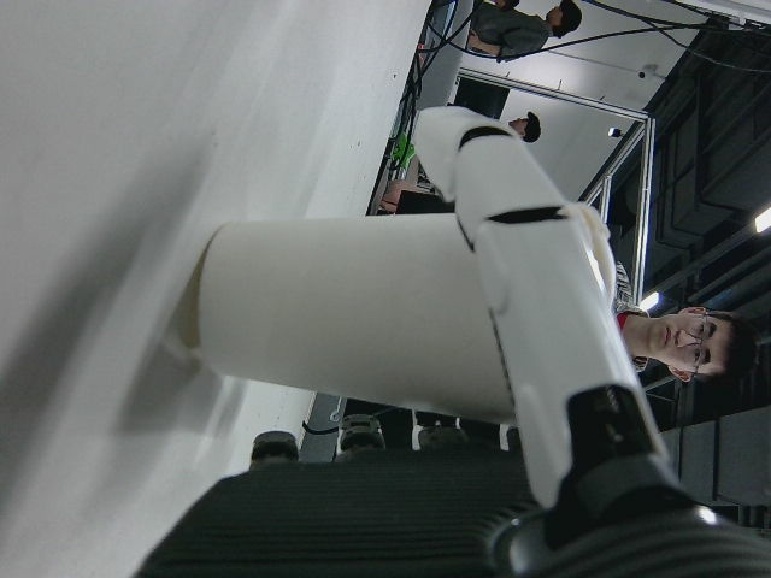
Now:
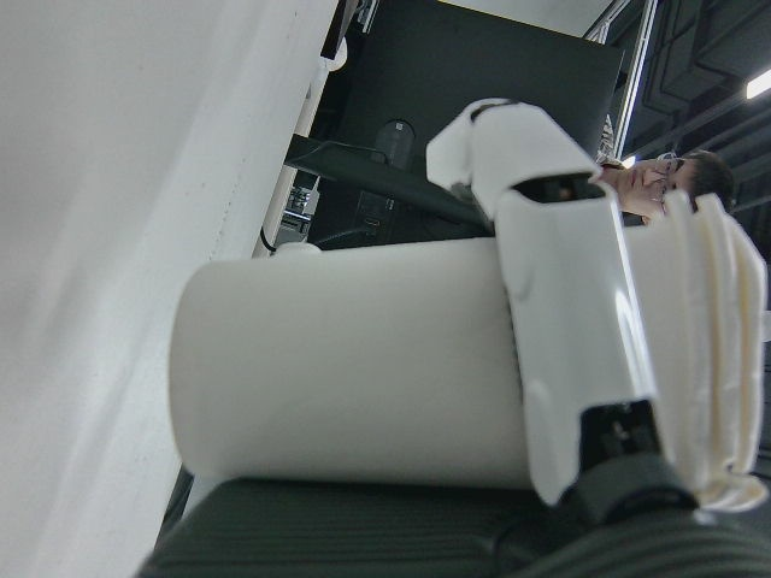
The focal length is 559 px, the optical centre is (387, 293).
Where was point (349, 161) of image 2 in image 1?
hidden
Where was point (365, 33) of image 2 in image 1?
hidden
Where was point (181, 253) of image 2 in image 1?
hidden
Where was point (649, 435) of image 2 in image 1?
on the gripper
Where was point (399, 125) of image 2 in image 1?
hidden
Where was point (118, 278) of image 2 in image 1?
hidden
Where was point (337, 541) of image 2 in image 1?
on the gripper
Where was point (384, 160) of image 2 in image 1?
hidden
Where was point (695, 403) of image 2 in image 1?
out of view
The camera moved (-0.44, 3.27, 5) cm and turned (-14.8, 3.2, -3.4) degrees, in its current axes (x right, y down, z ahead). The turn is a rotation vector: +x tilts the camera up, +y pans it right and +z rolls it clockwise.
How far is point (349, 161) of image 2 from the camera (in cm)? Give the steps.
Match in image 1: hidden, so can't triangulate
Depth ≈ 57.5 cm
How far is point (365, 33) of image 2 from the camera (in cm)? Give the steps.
Match in image 1: hidden, so can't triangulate
Depth ≈ 70.8 cm
